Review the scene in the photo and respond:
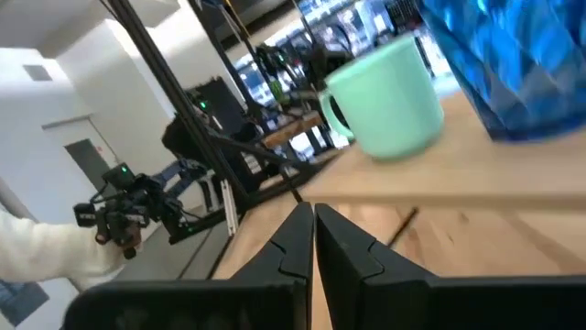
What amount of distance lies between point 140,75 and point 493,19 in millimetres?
4617

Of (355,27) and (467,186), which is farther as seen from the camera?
(355,27)

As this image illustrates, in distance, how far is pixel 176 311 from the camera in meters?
0.04

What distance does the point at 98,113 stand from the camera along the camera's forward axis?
4.27 metres

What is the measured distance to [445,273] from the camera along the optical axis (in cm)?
32.1

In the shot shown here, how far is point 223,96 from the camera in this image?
9.479 ft

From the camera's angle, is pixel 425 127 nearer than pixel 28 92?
Yes

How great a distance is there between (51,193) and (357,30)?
4.40m

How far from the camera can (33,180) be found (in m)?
3.35

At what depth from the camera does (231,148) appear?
2.610 ft

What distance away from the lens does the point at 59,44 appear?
403.8 cm

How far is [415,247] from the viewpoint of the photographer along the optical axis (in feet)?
1.25

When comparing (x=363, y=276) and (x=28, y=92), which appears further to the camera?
(x=28, y=92)

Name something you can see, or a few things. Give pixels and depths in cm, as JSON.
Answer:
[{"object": "mug", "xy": [385, 96], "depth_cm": 23.9}]

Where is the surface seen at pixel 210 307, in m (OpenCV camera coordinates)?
(-0.010, 0.017, 0.035)

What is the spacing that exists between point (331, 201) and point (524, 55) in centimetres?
17.6

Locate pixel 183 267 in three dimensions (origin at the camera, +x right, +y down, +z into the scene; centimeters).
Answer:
(-109.8, 104.2, 302.4)

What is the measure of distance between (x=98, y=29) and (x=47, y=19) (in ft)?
1.74
